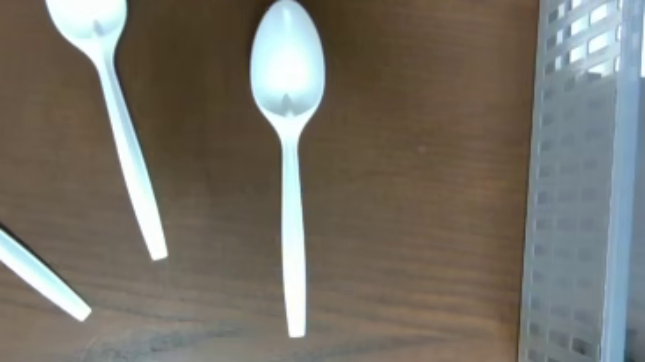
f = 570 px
- farther object (the point at [598, 283] | the point at [485, 267]): the point at [485, 267]
- Distance (the point at [174, 301], the point at [485, 267]): 167 mm
- viewer distance to the point at [143, 32]: 288 mm
